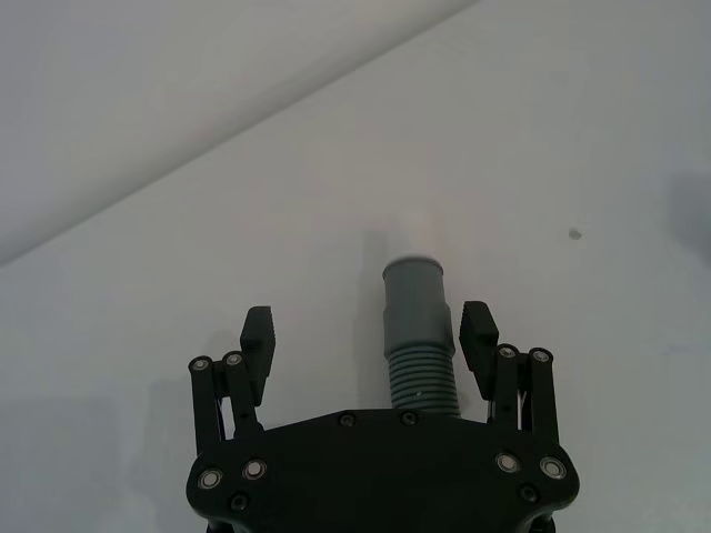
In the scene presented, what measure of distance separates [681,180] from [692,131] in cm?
4.7

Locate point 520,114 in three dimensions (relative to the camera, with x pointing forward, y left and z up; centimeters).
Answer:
(25.7, -9.8, 9.1)

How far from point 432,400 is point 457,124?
0.541 ft

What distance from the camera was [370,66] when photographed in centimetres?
27.1

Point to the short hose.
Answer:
(417,313)

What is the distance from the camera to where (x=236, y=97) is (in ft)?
0.818

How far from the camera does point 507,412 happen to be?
119mm

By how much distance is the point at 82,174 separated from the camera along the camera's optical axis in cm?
22.0

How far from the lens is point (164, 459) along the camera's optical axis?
5.89 inches

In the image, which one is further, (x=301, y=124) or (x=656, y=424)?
(x=301, y=124)

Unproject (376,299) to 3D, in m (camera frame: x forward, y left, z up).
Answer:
(0.186, -0.009, -0.013)

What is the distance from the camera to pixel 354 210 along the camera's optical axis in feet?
0.686

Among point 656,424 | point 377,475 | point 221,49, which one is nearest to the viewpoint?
point 377,475

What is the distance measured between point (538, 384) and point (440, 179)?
0.127 m

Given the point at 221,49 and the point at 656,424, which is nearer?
the point at 656,424

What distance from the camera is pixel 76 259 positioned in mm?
187

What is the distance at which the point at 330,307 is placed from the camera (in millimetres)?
181

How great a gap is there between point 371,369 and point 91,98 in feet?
0.612
